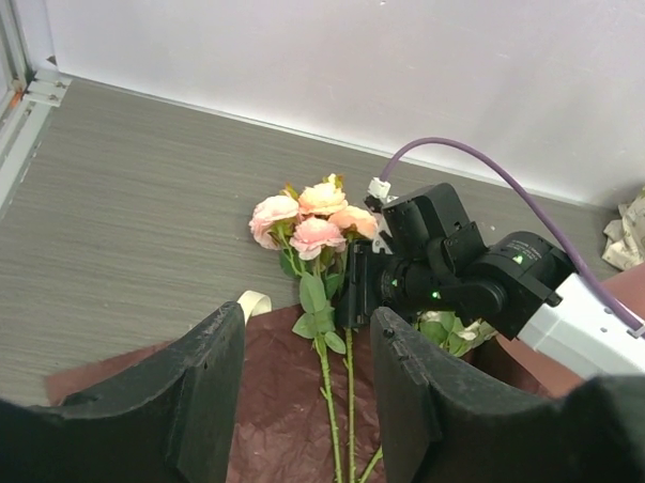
For alignment with the stem at pixel (324, 353), would you move the gripper left or right? Reply in plain English.
Answer: To bring the tool in line with the stem at pixel (324, 353), nudge it right.
What's the along-axis gap between the gripper tips and the vase at pixel (635, 285)? Give it in m. Reply in plain English.
Answer: Looking down the gripper's axis, the fingertips are behind the vase at pixel (635, 285) by 0.174 metres.
Left or right of the claw is the vase at pixel (635, 285)? Reply in plain English.
Answer: Measured against the claw, the vase at pixel (635, 285) lies right.
what's the forward distance to the flower at pixel (318, 234) from the fingertips along the gripper's pointing direction
Give it in m. Reply in plain English.
Answer: Depth-wise, along the approach, the flower at pixel (318, 234) lies in front of the fingers by 0.324 metres.
How far forward, along the gripper's axis, is the stem at pixel (324, 353) from the tips of the jaws? Give it in m. Reply in plain English.
Answer: The forward distance from the fingertips along the tool axis to the stem at pixel (324, 353) is 0.189 metres.
How far is the flower at pixel (318, 234) displaced sideways from the gripper fingers? Give it in m. Reply in plain English.
Answer: In the left-right direction, the flower at pixel (318, 234) is displaced from the claw by 0.009 metres to the right.
